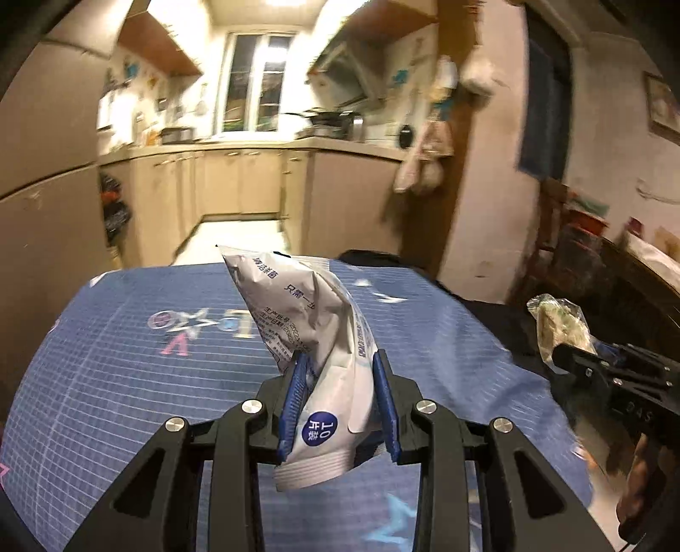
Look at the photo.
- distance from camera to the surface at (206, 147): 192.6 cm
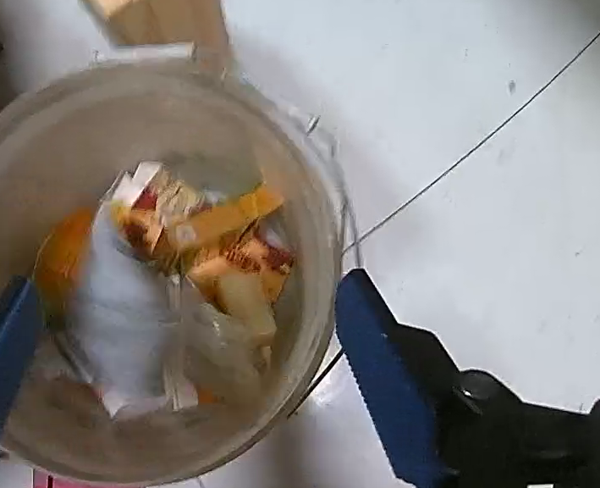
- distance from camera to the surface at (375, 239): 51.8 cm
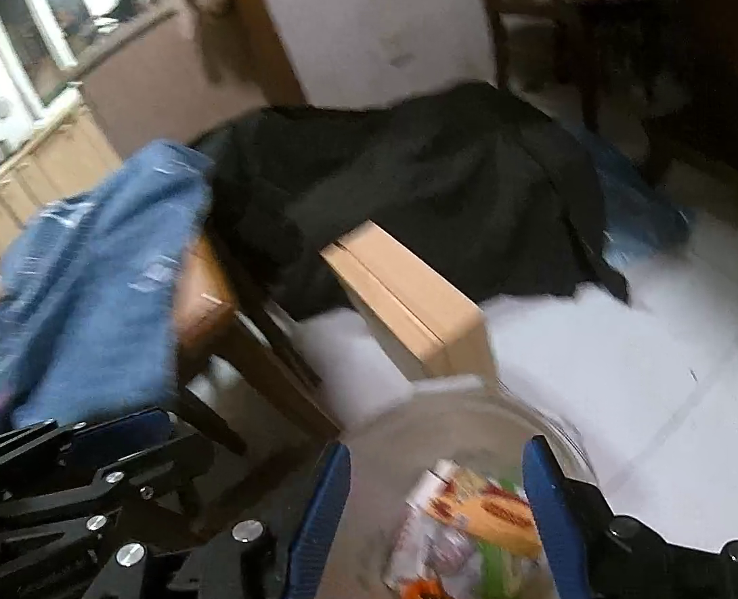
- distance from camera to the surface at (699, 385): 47.6 cm
